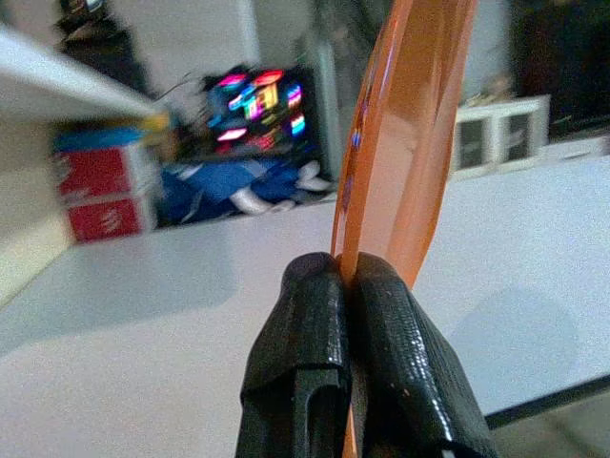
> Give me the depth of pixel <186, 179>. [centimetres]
94.5
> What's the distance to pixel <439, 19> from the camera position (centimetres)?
14.1
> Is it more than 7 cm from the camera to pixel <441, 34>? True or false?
true
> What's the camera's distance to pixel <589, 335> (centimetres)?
31.8
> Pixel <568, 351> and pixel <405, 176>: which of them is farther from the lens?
pixel <568, 351>
